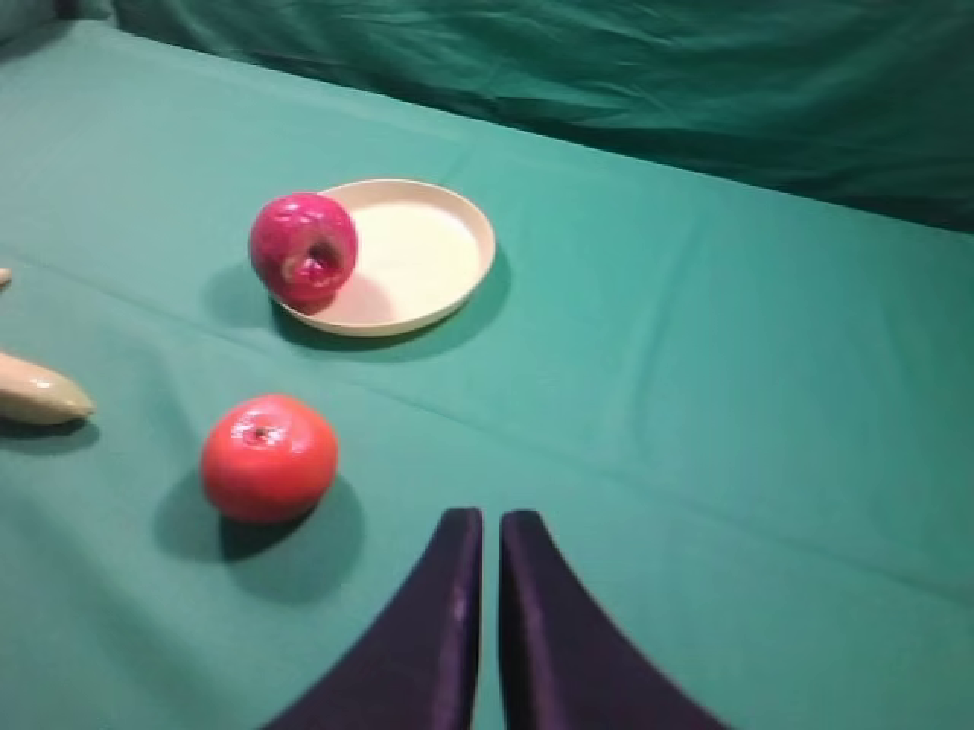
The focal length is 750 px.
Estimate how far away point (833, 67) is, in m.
0.642
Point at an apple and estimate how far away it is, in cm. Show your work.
Pixel: (268, 464)
Edge pixels: (201, 458), (337, 458)
Apparent span = 337 - 201 = 136 px
Physical span ≈ 7.5 cm
Depth = focal length · physical span / apparent span = 750 · 7.5 / 136 = 41.4 cm
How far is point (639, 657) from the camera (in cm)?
7.9
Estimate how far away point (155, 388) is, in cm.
52.3
